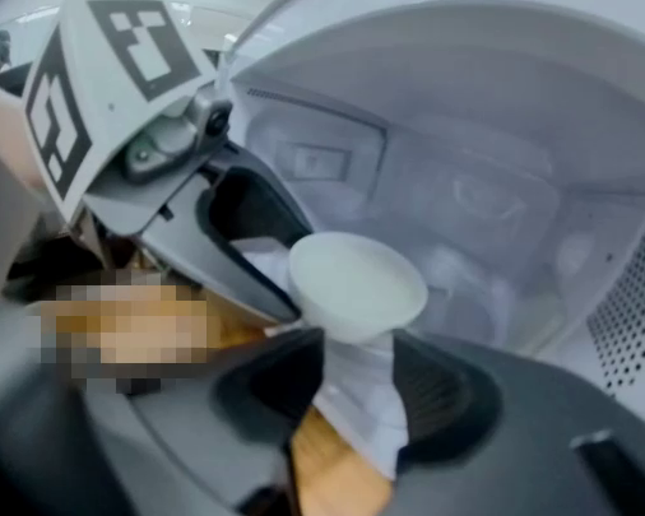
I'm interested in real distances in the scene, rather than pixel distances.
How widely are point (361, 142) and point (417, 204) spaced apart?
142 mm

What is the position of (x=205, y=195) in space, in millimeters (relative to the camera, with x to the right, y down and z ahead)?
(-64, -32, 94)

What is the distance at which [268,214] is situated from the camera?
15.6 cm

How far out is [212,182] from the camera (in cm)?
11.7

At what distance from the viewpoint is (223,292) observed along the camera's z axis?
8.7cm

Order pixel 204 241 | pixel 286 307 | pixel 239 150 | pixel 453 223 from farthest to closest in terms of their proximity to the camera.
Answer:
pixel 453 223 → pixel 239 150 → pixel 286 307 → pixel 204 241

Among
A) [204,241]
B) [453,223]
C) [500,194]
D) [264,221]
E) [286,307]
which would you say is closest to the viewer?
[204,241]

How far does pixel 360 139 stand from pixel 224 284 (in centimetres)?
28.4

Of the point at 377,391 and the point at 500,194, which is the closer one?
the point at 377,391

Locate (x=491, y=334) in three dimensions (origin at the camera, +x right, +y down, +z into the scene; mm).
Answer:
(171, 86, 149)

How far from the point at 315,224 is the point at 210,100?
220mm

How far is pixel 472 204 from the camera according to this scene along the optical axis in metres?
0.219

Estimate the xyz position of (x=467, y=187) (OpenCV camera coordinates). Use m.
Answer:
(0.208, -0.099, 0.217)

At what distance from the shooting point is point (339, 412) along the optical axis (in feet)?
0.357

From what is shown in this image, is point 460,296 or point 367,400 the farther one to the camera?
point 460,296

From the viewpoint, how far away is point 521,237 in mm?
170

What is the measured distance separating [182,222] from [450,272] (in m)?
0.298

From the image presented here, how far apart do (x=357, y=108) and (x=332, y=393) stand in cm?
30.2

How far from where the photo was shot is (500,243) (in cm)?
19.9

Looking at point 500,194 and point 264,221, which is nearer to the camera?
point 264,221

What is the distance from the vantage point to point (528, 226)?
0.159 meters

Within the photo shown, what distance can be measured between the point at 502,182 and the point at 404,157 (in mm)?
159

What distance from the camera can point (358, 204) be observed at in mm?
340
